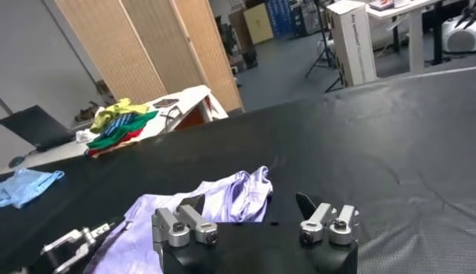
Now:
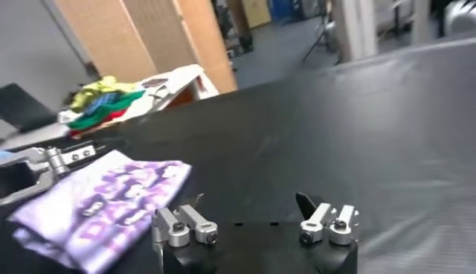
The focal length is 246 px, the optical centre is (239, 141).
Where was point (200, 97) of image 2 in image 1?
[209, 116]
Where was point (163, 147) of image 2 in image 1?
[180, 166]
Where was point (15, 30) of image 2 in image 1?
[32, 53]
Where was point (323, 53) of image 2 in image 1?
[325, 68]
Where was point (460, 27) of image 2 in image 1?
[457, 42]
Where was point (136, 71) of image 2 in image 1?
[146, 90]
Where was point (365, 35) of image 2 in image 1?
[363, 56]
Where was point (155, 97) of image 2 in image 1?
[167, 118]
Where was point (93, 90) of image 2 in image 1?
[111, 112]
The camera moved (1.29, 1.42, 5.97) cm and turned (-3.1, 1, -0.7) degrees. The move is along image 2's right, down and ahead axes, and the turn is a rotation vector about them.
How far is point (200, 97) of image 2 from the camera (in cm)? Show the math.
Same point in image 1: (209, 116)
Lens distortion: small
Without the rotation = (209, 116) rotated by (3.1, -1, 0.7) degrees = (205, 102)
Shift in x = 205 − 200 = 5 px, too small to triangulate
Estimated depth ≈ 135.3 cm
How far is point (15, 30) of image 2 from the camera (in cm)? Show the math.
Same point in image 1: (32, 53)
Lens distortion: small
Without the rotation = (32, 53) rotated by (3.1, -1, 0.7) degrees = (21, 34)
Shift in x = 21 − 15 = 6 px, too small to triangulate
Estimated depth ≈ 328.4 cm
